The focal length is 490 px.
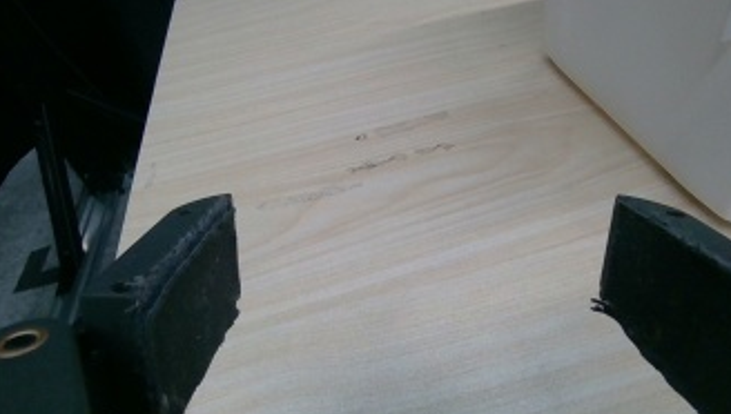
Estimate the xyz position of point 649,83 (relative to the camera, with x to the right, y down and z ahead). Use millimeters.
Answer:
(124, -54, 204)

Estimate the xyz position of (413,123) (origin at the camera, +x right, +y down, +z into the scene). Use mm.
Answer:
(27, -47, 270)

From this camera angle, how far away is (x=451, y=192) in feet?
0.750

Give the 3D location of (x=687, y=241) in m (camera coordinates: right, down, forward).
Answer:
(0.053, 0.006, 0.077)

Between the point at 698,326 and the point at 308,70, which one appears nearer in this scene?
the point at 698,326

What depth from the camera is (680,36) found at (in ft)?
0.590

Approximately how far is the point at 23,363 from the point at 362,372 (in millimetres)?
129

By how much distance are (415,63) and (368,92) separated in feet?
0.132

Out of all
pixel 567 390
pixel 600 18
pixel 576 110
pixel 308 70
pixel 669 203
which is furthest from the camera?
pixel 308 70

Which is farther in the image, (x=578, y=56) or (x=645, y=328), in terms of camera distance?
(x=578, y=56)

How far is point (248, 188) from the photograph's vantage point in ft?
0.836

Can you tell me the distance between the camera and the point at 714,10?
6.38 inches

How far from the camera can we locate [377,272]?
0.205 m

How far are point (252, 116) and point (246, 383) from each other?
17.3 centimetres

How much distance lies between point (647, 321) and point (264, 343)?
0.141 metres

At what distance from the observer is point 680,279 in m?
0.078

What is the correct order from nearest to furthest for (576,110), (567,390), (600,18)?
(567,390)
(600,18)
(576,110)

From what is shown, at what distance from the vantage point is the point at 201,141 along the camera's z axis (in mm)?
292

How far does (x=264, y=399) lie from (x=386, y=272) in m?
0.067

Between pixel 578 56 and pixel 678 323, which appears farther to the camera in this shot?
pixel 578 56

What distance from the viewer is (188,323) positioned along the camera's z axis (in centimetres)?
8.1

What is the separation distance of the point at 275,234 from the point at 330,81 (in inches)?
5.11

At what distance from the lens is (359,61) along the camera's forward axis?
0.325 m
